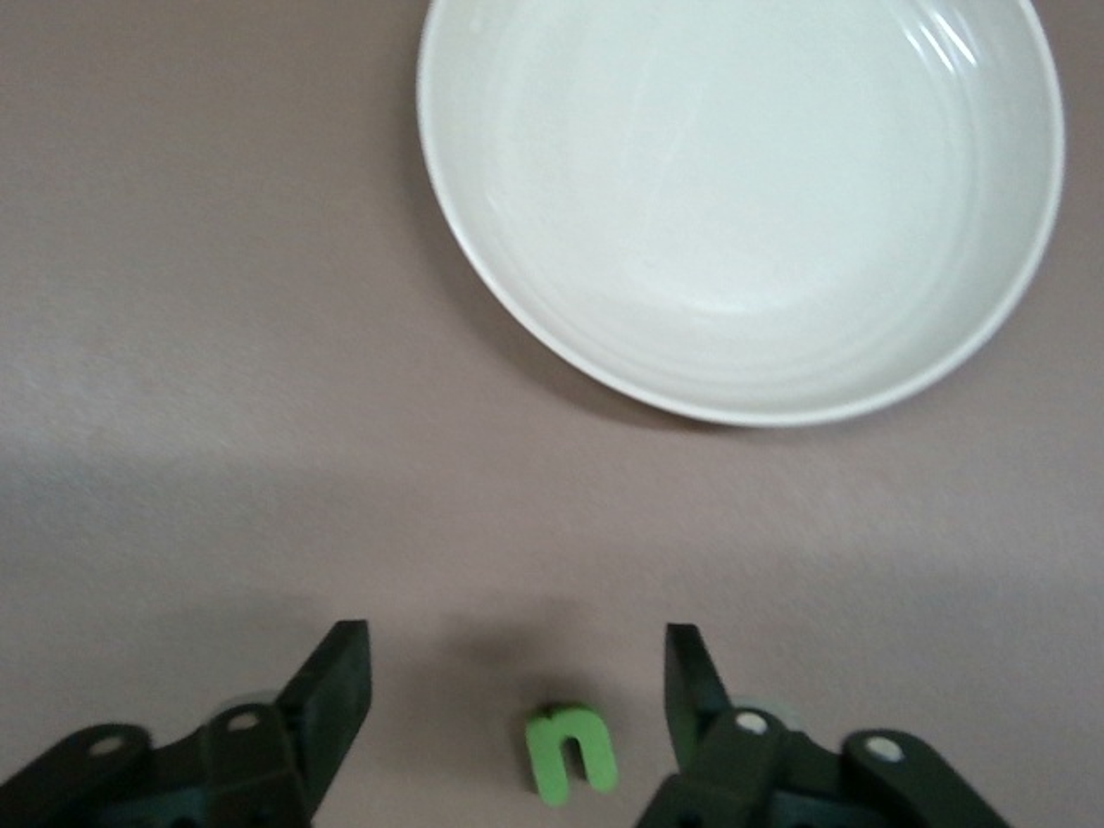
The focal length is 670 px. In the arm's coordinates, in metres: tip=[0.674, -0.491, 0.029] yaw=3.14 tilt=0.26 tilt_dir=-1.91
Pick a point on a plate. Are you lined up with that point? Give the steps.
Plate: pixel (765, 214)
Where the gripper would land: (513, 649)
Error right in the picture ≈ 0.084 m
Error up in the picture ≈ 0.136 m
Picture right, in the arm's axes = (cos(yaw), sin(yaw)) = (cos(3.14), sin(3.14)) = (-1.000, 0.002)
Picture up, in the arm's axes = (-sin(yaw), cos(yaw)) = (-0.002, -1.000)
Move = error right × picture right + error up × picture up = 0.084 × (-1.000, 0.002) + 0.136 × (-0.002, -1.000) = (-0.084, -0.136) m
Target = tip + move = (0.674, -0.491) + (-0.084, -0.136) = (0.590, -0.627) m
Distance to move = √((-0.084)² + (-0.136)²) = 0.160 m
Lined up (within 0.02 m)? 0.160 ≥ 0.02, so no
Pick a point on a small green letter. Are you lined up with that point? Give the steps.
Small green letter: pixel (577, 723)
Where the gripper would land: (513, 649)
Error right in the picture ≈ 0.018 m
Error up in the picture ≈ -0.020 m
Picture right, in the arm's axes = (cos(yaw), sin(yaw)) = (cos(3.14), sin(3.14)) = (-1.000, 0.002)
Picture up, in the arm's axes = (-sin(yaw), cos(yaw)) = (-0.002, -1.000)
Move = error right × picture right + error up × picture up = 0.018 × (-1.000, 0.002) + (-0.020) × (-0.002, -1.000) = (-0.018, 0.020) m
Target = tip + move = (0.674, -0.491) + (-0.018, 0.020) = (0.656, -0.471) m
Distance to move = √((-0.018)² + 0.020²) = 0.027 m
Lined up (within 0.02 m)? 0.027 ≥ 0.02, so no
